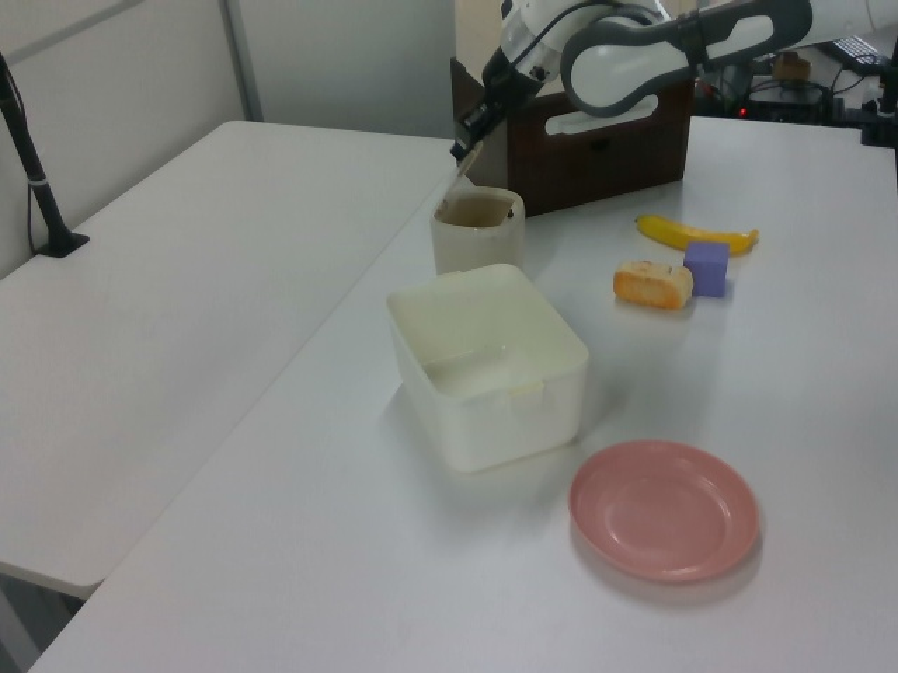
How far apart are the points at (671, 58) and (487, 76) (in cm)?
27.3
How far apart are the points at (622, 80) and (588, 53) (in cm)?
4.6
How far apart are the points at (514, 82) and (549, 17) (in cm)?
9.6
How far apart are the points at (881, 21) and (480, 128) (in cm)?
49.1
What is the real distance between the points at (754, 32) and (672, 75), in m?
0.088
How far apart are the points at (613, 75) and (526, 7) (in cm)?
17.7
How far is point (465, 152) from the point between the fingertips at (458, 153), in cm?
2.0
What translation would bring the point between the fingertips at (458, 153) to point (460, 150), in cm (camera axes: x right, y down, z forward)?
0.4, 0.1, -2.3
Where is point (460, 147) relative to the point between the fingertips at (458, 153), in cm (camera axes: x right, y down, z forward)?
0.4, -0.2, -2.5
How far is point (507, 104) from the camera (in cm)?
109.3
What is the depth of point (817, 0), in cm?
83.9
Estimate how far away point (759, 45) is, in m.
0.862
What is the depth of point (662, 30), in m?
0.884
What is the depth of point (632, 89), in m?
0.919
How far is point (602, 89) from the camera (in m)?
0.923
